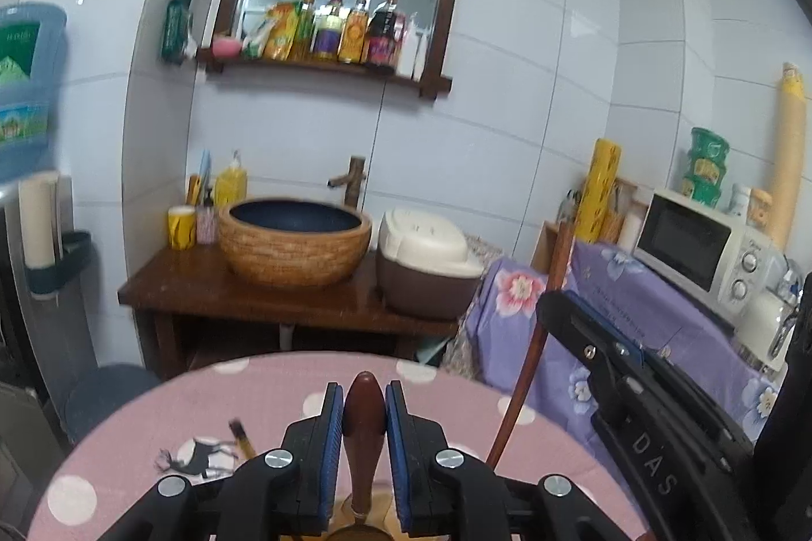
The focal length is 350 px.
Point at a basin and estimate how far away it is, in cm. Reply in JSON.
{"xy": [295, 245], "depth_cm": 69.5}
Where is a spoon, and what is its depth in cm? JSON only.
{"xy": [362, 434], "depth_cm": 11.4}
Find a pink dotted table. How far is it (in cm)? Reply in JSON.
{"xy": [135, 463], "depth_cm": 32.4}
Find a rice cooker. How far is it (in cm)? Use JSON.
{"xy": [427, 268], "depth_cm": 68.4}
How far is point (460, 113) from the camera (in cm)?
98.7
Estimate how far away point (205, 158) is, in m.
0.924
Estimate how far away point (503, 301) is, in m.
0.788
